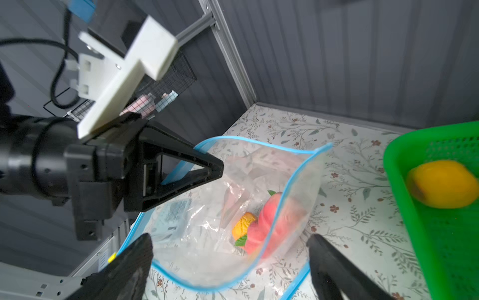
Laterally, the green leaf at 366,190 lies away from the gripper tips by 28.3 cm to the right.
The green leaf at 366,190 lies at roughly 35.4 cm from the camera.
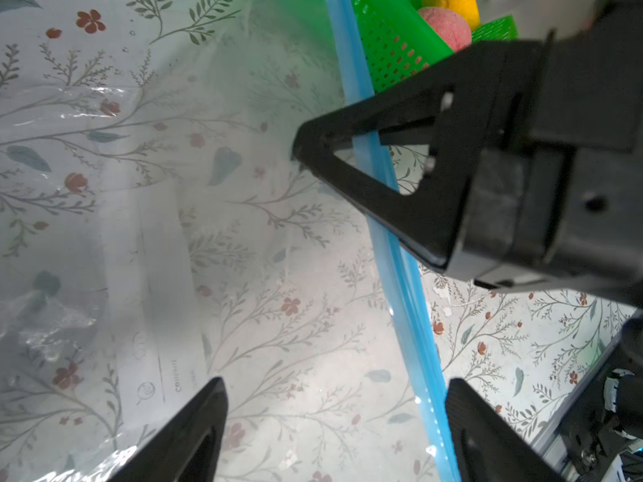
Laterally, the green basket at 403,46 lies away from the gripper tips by 4.4 cm to the right.
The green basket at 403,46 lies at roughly 19.0 cm from the camera.
